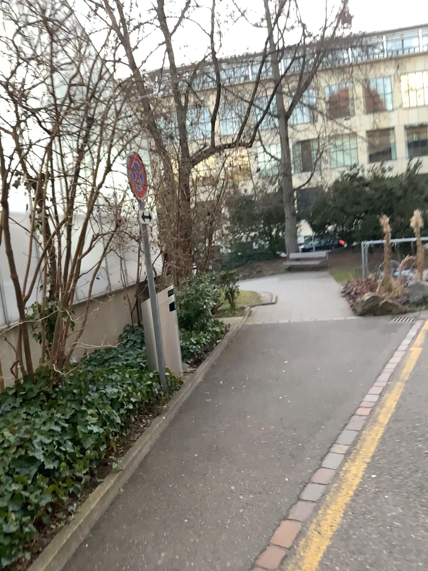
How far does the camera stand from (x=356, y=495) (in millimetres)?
2693

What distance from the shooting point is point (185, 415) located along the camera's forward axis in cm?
418

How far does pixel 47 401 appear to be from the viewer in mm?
3424

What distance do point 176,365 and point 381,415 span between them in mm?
1962

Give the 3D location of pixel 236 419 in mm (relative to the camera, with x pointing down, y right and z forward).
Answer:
(1177, 196, 3977)

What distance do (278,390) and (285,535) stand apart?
2220 mm

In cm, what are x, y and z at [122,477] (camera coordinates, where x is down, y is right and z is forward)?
(126, -58, 302)

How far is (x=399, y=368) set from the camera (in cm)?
482

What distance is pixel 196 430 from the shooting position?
382cm

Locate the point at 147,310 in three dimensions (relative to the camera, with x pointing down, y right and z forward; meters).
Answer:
(0.31, -0.65, 4.70)

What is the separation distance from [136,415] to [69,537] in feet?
4.79

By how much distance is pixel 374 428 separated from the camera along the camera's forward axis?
3.56m

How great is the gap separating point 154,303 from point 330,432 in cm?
209

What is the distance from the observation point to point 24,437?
2.91m

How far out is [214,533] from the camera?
97.4 inches

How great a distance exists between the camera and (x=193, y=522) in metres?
2.58

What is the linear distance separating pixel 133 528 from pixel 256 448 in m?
1.12
